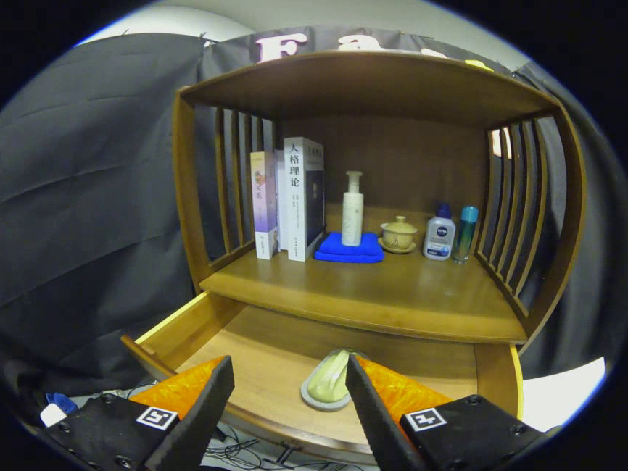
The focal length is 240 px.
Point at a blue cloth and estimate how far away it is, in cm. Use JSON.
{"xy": [334, 252], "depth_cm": 43.8}
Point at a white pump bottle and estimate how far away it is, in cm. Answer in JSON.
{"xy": [353, 200], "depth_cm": 44.4}
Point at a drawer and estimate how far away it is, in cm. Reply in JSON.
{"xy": [276, 343], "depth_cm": 38.4}
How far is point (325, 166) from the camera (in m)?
0.52
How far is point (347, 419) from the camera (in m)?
0.24
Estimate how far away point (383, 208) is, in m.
0.52
